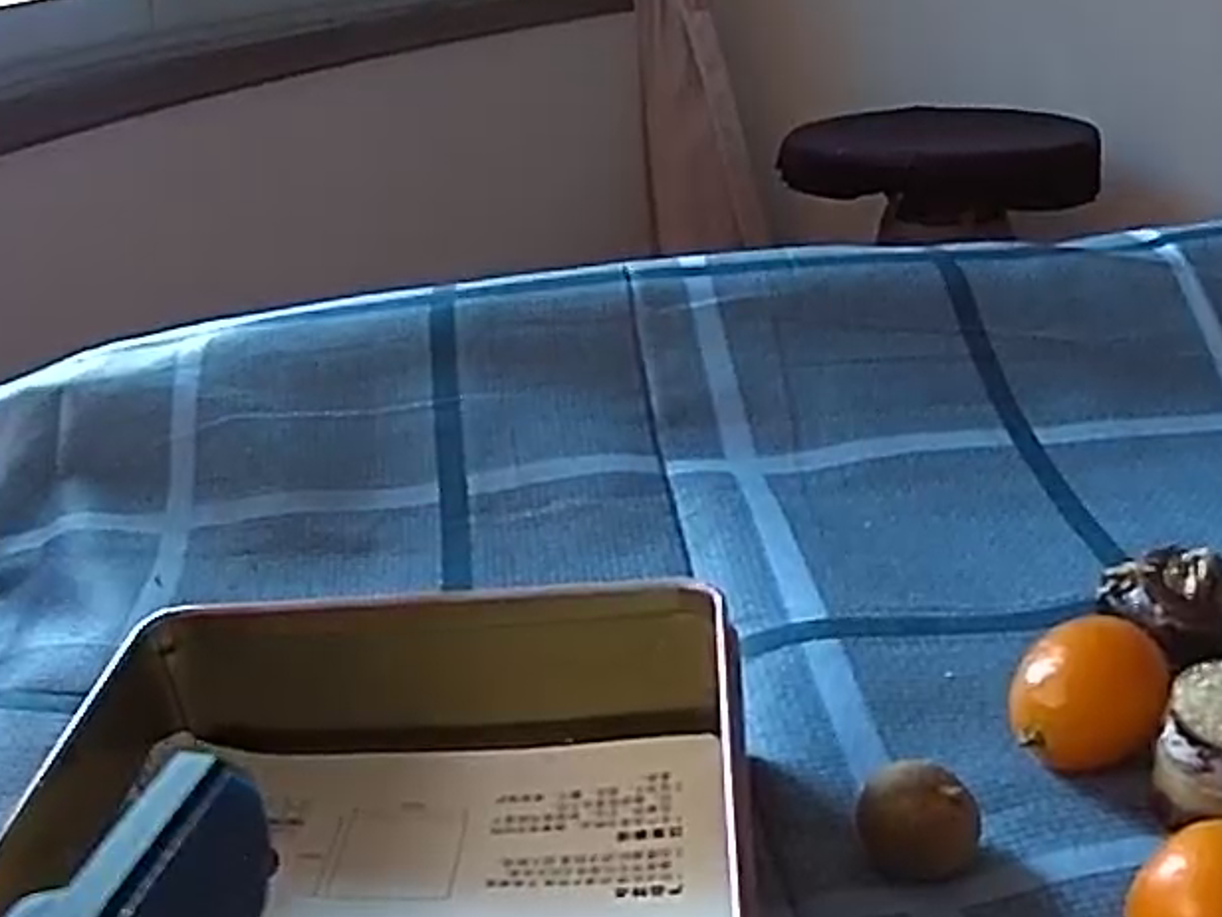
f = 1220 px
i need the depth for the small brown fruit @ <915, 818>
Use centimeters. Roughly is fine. 25
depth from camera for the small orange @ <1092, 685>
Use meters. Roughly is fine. 0.27
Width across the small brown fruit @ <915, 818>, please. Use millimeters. 27
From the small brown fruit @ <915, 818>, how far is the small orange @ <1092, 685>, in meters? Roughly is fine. 0.06
